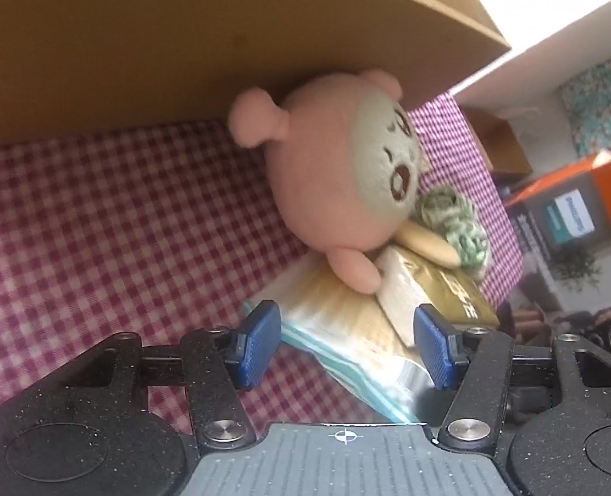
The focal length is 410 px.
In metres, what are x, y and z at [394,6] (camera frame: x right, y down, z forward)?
(0.038, -0.109, 0.159)

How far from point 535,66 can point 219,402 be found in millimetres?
1220

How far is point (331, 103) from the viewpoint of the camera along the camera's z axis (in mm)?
186

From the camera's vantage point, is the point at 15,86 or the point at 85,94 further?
the point at 85,94

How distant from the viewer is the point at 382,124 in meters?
0.193

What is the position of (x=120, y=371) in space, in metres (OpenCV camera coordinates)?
(-0.042, 0.028, 0.083)

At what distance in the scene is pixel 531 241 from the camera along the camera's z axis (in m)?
0.838

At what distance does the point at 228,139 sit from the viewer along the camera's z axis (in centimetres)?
21.8

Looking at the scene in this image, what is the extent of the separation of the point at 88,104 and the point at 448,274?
20.8 cm

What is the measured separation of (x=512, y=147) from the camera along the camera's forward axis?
121.9cm

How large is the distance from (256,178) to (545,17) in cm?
97.6

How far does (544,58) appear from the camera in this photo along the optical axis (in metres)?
0.913

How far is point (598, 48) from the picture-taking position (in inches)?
35.78

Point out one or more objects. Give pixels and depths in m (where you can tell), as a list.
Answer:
- cardboard box (126, 17): 0.107 m
- green scrunchie (450, 221): 0.272 m
- gold tissue pack (433, 292): 0.210 m
- white-and-blue wipes pack (346, 341)
- pink plush toy (340, 172): 0.186 m
- checked cloth (71, 227): 0.154 m

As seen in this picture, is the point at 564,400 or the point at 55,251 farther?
the point at 55,251

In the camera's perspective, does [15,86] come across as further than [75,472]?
Yes

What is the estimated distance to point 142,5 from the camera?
105 mm

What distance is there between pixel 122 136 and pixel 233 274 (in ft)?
0.285
